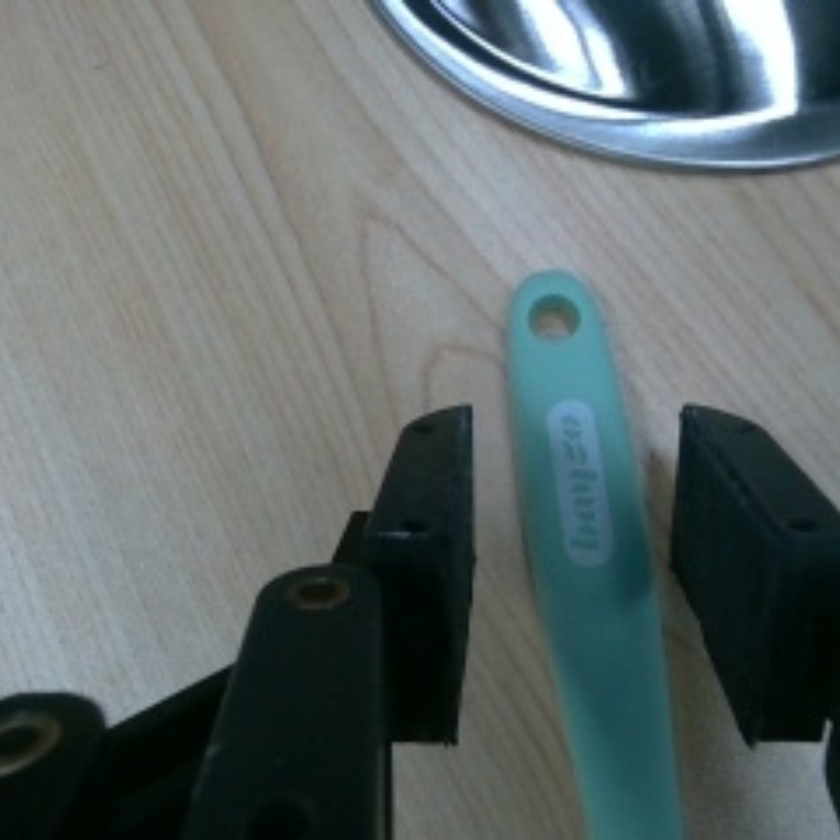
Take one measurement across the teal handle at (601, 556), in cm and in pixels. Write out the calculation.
True span ≈ 1.8 cm
Edge pixels: (530, 566), (648, 550)
Apparent span = √((648 - 530)² + (566 - 550)²) = 119 px
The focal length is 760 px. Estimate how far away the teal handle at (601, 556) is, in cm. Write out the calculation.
Distance = focal length × true span / apparent span = 760 × 1.8 / 119 = 11.5 cm
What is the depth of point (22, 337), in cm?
13.0
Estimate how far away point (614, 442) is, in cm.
11.6
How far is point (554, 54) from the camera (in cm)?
13.2
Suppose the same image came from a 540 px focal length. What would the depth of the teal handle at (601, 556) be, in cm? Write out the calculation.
Distance = focal length × true span / apparent span = 540 × 1.8 / 119 = 8.2 cm
